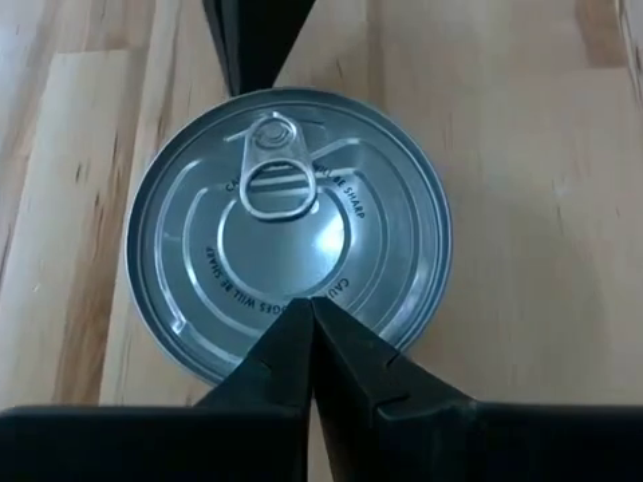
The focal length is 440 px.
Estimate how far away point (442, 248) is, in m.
0.110
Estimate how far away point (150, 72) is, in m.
0.159
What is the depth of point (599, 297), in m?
0.120
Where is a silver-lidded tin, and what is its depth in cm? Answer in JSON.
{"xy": [291, 205], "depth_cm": 11.5}
